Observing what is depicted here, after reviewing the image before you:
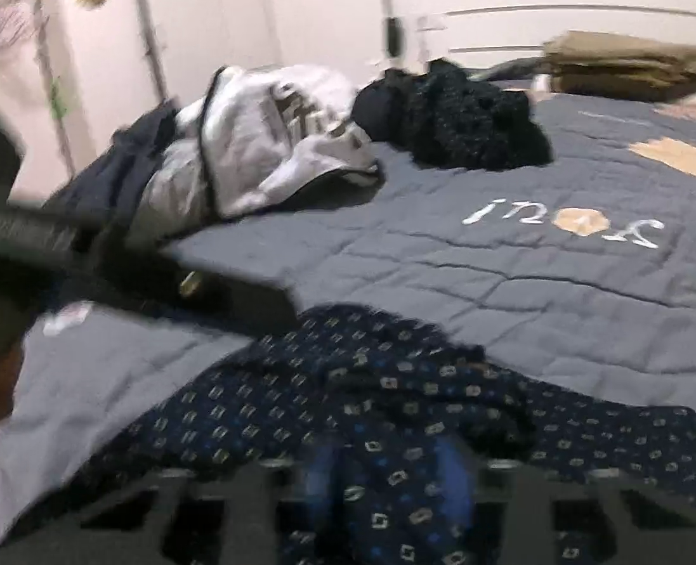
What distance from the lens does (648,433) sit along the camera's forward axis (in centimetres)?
16.9

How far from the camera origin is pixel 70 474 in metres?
0.25

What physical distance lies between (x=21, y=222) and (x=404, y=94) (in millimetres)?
729

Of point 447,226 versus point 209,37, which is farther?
point 209,37

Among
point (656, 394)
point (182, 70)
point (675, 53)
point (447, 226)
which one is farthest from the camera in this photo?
point (182, 70)

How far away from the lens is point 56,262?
11.0 centimetres

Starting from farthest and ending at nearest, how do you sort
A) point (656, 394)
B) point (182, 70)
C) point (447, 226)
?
1. point (182, 70)
2. point (447, 226)
3. point (656, 394)

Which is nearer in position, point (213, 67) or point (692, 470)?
point (692, 470)

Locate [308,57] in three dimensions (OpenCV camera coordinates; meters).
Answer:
(-0.238, -1.244, 2.388)

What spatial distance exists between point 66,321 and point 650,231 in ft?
2.03

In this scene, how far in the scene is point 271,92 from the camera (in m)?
0.62

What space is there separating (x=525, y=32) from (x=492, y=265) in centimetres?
156.2

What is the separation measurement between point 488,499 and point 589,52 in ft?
4.73

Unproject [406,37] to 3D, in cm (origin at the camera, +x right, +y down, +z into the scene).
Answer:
(24.2, -113.1, 194.2)

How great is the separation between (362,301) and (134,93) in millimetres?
2065

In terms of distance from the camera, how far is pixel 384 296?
37.8cm

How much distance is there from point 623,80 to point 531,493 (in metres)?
1.40

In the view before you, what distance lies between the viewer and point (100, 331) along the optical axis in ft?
1.36

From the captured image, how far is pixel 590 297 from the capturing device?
324mm

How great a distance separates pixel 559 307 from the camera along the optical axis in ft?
1.06

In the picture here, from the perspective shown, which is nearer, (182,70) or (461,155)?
(461,155)

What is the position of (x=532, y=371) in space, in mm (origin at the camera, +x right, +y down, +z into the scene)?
(113, 54, 270)

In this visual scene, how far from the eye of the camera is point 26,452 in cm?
27.6
